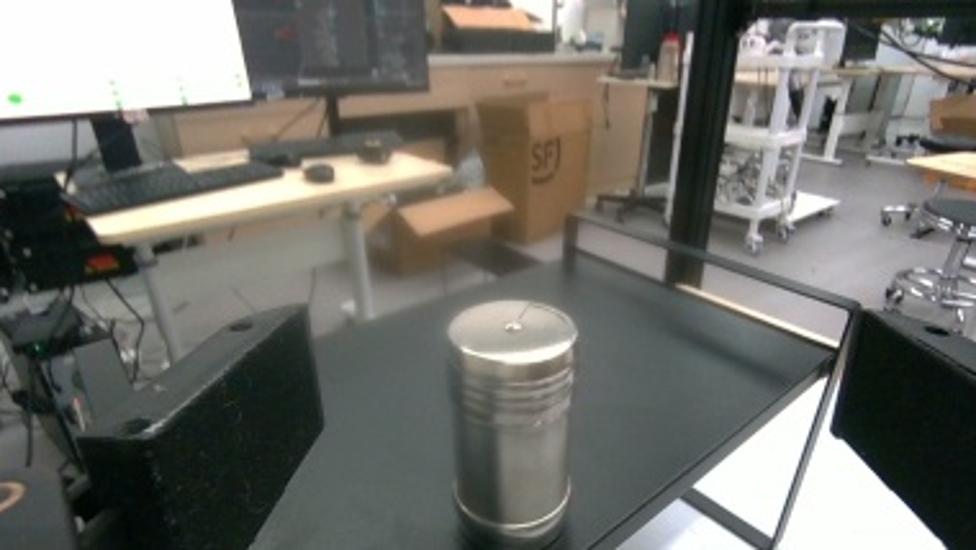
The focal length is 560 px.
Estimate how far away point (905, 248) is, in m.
2.71
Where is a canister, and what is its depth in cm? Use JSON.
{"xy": [512, 425], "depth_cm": 16.5}
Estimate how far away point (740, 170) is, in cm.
295.4
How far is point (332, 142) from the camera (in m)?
1.59
